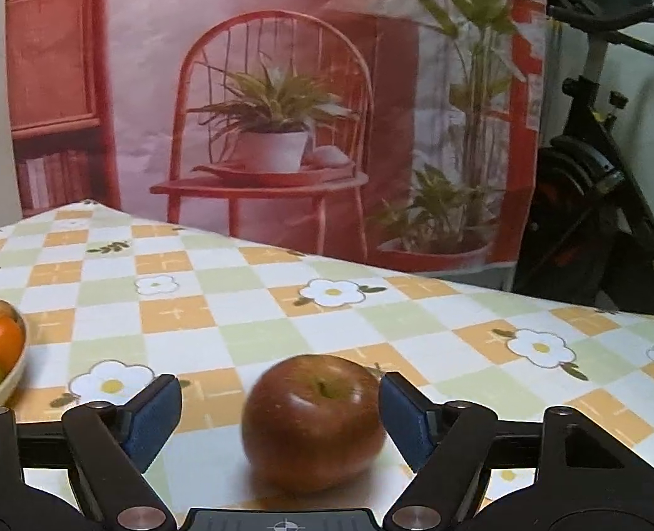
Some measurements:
In this photo, of the point at (484, 358) and the point at (534, 323), the more distant one is the point at (534, 323).
The estimated depth of the point at (94, 303) from the camera is 35 cm.
The point at (94, 303) lies at a distance from the point at (258, 87) of about 63 cm.
Taking the point at (339, 451) as the reference, the point at (526, 131) is farther away by 92 cm.
The point at (41, 85) is at a depth of 69 cm.
The distance between the lens and the point at (258, 87) is 85 cm.
